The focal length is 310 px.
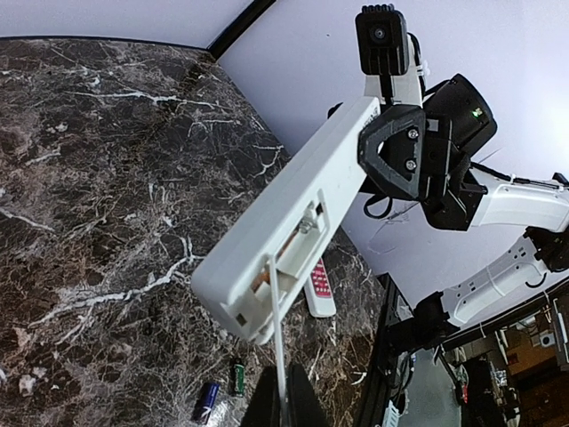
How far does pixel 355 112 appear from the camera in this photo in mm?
157

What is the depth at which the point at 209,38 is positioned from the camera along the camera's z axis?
0.649 meters

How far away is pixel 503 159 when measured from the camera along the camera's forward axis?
0.541m

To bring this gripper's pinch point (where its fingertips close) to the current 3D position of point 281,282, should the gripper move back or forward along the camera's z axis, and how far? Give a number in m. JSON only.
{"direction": "forward", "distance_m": 0.024}

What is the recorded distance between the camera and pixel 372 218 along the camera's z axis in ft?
2.287

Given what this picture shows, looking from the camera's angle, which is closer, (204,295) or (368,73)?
(204,295)

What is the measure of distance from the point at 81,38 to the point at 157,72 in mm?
146

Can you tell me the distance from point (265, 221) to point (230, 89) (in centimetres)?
58.4

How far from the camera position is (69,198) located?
24.5 centimetres

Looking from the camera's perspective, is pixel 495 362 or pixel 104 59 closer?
pixel 104 59

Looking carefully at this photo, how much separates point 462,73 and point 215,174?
21.73 inches

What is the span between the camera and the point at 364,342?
0.497 m

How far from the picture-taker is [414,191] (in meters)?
0.195

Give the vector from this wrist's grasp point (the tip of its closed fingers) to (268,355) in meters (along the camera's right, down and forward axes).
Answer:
(-0.012, 0.111, 0.241)

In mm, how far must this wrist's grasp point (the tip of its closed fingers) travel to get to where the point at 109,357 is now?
190

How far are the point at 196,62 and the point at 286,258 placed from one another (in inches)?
23.10

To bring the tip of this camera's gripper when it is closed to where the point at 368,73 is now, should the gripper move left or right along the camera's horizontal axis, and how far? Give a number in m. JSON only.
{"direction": "right", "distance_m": 0.066}

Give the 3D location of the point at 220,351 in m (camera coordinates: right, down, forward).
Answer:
(-0.058, 0.141, 0.290)

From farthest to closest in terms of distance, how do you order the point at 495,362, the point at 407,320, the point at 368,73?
the point at 495,362
the point at 407,320
the point at 368,73

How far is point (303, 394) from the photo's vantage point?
7.2 centimetres

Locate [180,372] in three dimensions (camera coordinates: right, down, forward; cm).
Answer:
(-8.9, 14.4, 24.4)

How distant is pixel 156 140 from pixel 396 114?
0.310 metres

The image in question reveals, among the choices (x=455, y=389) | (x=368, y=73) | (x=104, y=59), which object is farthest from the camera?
(x=455, y=389)

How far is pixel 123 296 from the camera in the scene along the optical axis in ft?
0.799

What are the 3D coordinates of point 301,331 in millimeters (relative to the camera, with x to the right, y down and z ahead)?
(34, 159, 397)

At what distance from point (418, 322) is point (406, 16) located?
63.2 centimetres

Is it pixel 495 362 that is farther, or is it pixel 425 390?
pixel 495 362
